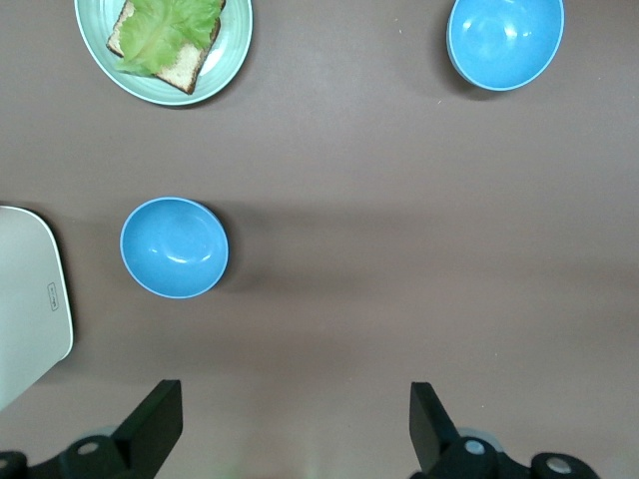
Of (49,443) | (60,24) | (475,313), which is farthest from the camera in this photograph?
(49,443)

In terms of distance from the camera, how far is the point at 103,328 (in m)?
0.579

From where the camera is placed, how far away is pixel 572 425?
0.670 meters

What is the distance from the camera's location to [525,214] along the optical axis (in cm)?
55.5

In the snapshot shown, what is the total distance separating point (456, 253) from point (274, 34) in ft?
1.267

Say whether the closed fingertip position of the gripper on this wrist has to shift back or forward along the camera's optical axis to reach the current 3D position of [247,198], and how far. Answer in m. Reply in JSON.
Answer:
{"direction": "forward", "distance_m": 0.367}

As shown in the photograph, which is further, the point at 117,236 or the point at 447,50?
the point at 117,236

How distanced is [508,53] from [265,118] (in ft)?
1.055

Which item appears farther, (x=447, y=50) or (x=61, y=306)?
(x=61, y=306)

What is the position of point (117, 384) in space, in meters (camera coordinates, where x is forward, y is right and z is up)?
(0.609, -0.326, -0.224)

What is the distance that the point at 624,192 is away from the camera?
0.550 metres

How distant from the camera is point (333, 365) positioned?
0.615m

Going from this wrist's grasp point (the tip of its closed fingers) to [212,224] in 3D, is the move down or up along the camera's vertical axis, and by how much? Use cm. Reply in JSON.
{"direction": "up", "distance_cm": 8.9}

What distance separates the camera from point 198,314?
580 mm

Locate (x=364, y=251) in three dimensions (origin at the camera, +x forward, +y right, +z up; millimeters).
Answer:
(561, 61, -12)

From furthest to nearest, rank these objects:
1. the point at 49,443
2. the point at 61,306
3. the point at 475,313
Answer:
the point at 49,443 → the point at 475,313 → the point at 61,306

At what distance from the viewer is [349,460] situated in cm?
67.3

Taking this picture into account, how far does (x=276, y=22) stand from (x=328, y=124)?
13.6 centimetres

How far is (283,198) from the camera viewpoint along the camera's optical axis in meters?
0.533

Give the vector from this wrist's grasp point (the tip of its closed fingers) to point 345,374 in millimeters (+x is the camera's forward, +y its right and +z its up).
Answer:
(455, 48, -148)

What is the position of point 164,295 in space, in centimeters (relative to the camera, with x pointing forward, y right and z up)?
(52.6, -21.6, -7.1)

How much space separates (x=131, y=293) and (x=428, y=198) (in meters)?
0.452

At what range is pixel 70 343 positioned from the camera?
0.560m

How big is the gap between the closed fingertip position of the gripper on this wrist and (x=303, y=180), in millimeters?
393

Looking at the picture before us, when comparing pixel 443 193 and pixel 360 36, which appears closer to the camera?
pixel 360 36

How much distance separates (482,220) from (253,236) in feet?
1.079

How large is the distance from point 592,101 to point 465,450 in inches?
22.67
